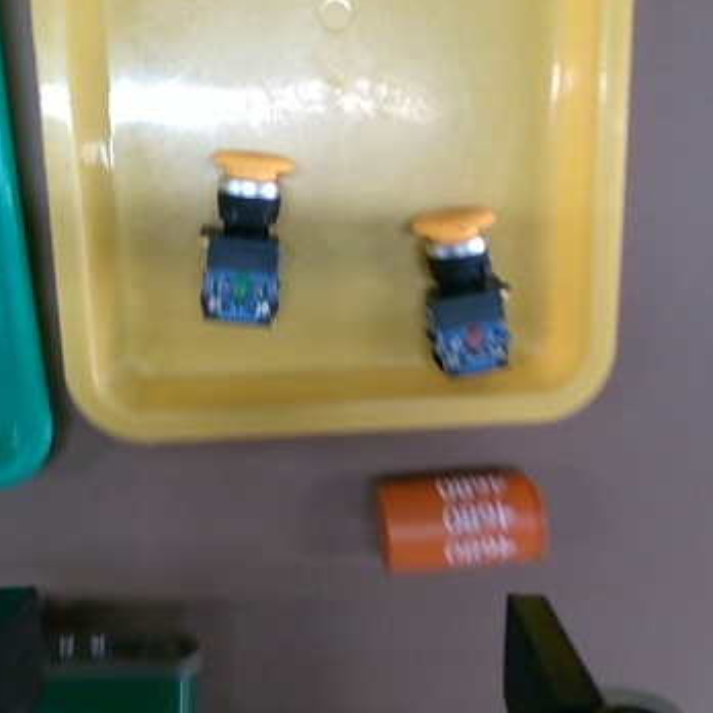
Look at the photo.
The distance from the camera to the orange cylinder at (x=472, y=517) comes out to 39.4cm.
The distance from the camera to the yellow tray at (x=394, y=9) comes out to 37.3cm.
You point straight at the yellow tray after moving 4.2cm right and 18.3cm up.
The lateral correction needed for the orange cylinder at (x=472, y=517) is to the right.
